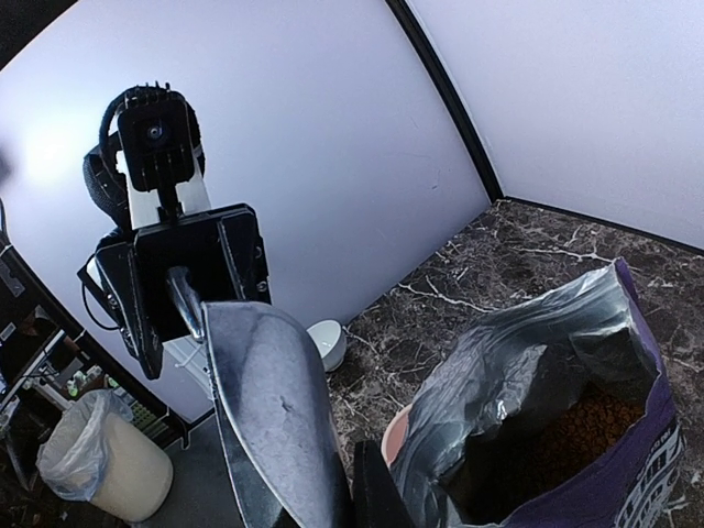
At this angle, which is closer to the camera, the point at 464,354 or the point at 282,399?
the point at 282,399

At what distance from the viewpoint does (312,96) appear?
29.05 inches

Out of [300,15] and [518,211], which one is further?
[518,211]

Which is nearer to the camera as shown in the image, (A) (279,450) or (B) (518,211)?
(A) (279,450)

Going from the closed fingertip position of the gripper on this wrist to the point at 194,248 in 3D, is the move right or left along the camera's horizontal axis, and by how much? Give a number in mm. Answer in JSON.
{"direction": "left", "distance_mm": 83}

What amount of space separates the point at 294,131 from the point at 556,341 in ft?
2.179

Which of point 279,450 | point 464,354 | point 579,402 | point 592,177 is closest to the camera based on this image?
point 279,450

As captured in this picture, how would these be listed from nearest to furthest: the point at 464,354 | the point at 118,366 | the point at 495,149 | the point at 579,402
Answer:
the point at 464,354 → the point at 579,402 → the point at 118,366 → the point at 495,149

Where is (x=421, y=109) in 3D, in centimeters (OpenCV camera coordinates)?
(18.9, -36.7, 82.6)

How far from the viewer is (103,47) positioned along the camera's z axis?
563 millimetres

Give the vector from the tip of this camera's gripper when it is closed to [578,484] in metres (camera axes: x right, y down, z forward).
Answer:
(0.092, 0.034, 0.016)

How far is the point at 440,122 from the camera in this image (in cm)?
85.2

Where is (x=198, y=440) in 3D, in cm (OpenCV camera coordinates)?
(-34.0, 41.7, 78.7)

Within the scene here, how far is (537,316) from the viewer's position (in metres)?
0.213

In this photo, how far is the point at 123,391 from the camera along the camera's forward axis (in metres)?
0.776

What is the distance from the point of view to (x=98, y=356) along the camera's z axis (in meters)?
0.715

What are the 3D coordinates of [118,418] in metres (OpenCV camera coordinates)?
(-0.479, 0.329, 0.665)

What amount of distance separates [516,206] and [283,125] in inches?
22.32

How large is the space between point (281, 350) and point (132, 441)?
2.588 feet

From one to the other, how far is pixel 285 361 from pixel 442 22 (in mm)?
829

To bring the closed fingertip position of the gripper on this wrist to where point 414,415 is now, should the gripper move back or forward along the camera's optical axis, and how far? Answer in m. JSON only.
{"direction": "forward", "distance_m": 0.104}

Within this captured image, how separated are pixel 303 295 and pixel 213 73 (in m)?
0.517

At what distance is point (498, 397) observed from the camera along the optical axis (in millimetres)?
225

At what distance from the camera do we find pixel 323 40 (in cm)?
71.0

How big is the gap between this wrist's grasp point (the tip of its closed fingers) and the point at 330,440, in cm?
1.3

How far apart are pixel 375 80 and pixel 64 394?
1.189 m

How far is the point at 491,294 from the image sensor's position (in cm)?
66.6
